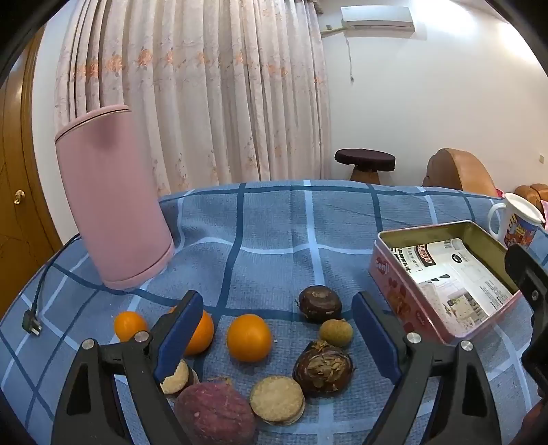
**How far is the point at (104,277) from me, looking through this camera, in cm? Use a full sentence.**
Relative to the camera, the point at (104,277) sits at a depth of 22.0 cm.

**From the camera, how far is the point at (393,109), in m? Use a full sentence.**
The point at (393,109) is at a depth of 1.751 m.

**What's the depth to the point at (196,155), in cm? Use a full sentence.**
From the viewpoint of this photo, the point at (196,155) is 105.2 cm away.

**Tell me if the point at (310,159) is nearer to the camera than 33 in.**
no

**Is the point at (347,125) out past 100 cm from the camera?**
yes

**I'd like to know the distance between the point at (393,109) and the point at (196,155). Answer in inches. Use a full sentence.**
The vector from the point at (393,109) to the point at (196,155) has a length of 82.6 in.

